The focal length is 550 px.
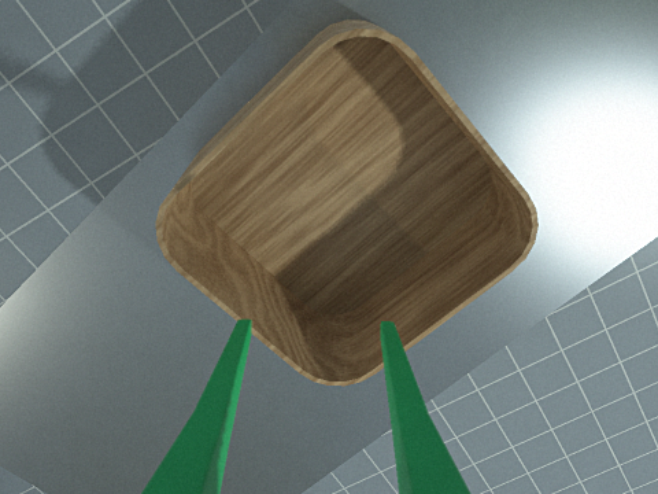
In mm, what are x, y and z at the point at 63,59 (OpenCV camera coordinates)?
(-122, -86, 257)

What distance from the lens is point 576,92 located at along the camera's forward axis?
26.8 centimetres

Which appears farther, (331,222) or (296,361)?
(331,222)

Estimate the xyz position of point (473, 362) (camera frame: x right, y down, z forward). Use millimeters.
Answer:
(89, 71, 335)

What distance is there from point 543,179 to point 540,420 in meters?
0.166

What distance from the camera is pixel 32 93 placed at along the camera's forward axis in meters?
0.263

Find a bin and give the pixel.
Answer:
[346,207]

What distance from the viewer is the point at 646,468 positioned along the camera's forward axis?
0.378 meters

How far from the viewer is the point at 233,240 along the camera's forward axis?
0.293 meters

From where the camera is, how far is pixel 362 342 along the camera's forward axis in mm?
282

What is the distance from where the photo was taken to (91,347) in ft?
1.063

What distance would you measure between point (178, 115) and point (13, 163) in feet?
0.285

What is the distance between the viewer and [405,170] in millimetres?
280

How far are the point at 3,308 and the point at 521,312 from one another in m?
0.293

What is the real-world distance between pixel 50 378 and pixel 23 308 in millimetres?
48

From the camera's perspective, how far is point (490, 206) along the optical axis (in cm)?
28.1
